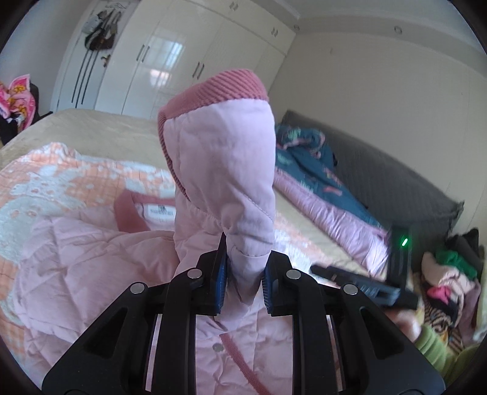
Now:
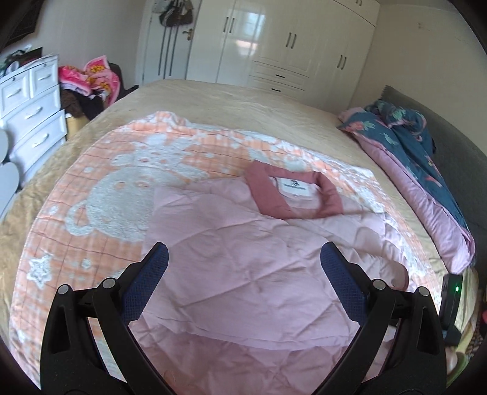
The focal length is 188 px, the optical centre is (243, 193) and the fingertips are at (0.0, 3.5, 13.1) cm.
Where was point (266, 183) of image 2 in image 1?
[130, 210]
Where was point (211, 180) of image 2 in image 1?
[85, 209]
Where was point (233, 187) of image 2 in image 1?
[100, 214]
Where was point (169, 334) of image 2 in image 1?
[46, 343]
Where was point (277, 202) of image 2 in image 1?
[139, 226]
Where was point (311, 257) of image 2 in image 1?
[153, 269]
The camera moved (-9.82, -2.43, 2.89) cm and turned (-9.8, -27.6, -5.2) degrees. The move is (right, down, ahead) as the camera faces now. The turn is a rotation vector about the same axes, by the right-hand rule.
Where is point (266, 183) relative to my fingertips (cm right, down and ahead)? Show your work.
Match in image 1: (130, 210)
Lens distortion: too large to triangulate
Estimated depth ≈ 38.0 cm
Right of the camera = (x - centre x) * depth / focal length = (266 - 243) * 38.0 / 188 = 4.6 cm
Down from the camera = (y - centre y) * depth / focal length = (183 - 193) * 38.0 / 188 = -2.0 cm
From the fingertips = (right, down, depth) - fingertips = (4.6, -2.0, 38.0) - (0.0, 3.5, 13.1) = (4.6, -5.5, 24.9) cm
Between the fingers? no
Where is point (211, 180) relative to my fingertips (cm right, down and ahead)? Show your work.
Match in image 1: (85, 209)
Lens distortion: too large to triangulate
Estimated depth ≈ 37.4 cm
Right of the camera = (x - centre x) * depth / focal length = (211 - 243) * 37.4 / 188 = -6.4 cm
Down from the camera = (y - centre y) * depth / focal length = (180 - 193) * 37.4 / 188 = -2.6 cm
From the fingertips = (right, down, depth) - fingertips = (-6.4, -2.6, 37.4) - (0.0, 3.5, 13.1) = (-6.4, -6.1, 24.3) cm
Between the fingers? no
